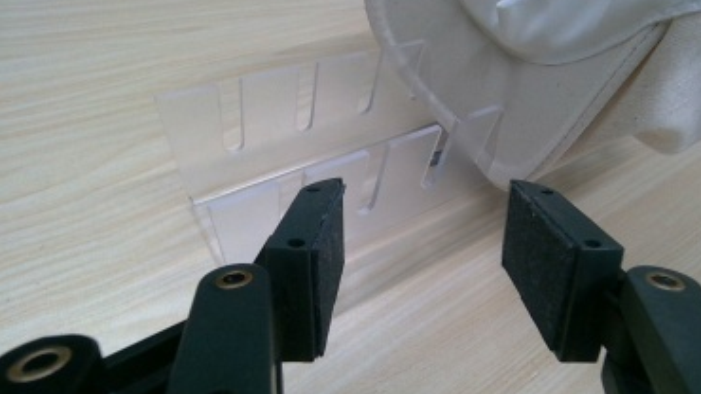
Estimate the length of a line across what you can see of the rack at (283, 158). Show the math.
Physical span ≈ 13.1 cm
Edge pixels: (182, 183), (440, 126)
Span in pixels = √((440 - 182)² + (183 - 126)²) = 264 px
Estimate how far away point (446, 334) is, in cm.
19.6
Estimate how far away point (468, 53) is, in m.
0.216
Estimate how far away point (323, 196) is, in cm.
10.3
